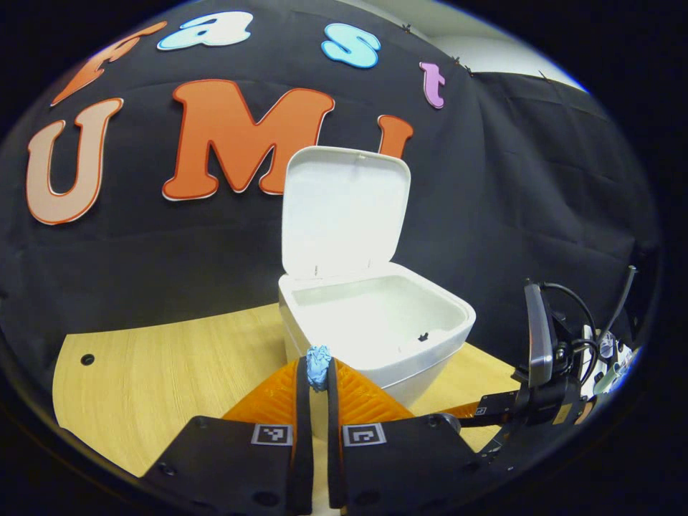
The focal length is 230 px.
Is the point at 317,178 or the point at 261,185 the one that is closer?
the point at 317,178

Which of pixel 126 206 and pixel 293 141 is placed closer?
pixel 126 206

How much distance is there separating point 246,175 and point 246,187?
0.03 metres

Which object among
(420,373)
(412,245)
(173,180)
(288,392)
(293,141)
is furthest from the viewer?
(412,245)

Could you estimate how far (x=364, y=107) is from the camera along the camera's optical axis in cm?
50.6

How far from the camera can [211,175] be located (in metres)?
0.39

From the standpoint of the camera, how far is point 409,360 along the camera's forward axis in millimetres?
187

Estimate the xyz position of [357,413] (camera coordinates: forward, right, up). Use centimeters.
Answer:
(7.5, 0.8, -7.5)

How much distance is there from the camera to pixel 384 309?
414 mm

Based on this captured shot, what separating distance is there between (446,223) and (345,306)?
0.68 metres

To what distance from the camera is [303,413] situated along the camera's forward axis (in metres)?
0.07

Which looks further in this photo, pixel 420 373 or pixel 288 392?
pixel 420 373

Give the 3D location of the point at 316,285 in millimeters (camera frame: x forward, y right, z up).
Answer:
(334, -41, -47)

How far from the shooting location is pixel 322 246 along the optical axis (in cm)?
32.9

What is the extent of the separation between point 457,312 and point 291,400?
0.871 ft

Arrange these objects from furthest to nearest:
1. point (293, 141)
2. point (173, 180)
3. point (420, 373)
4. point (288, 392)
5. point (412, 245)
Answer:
point (412, 245) > point (293, 141) > point (173, 180) > point (420, 373) > point (288, 392)

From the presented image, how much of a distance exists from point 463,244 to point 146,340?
45.37 inches

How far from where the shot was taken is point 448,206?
2.731 feet

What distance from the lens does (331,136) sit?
50.4 centimetres

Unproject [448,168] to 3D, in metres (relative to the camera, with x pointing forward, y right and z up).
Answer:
(0.771, 0.424, 0.399)

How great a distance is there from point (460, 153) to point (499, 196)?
248mm

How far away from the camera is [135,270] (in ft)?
1.12

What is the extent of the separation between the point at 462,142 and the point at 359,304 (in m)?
0.86
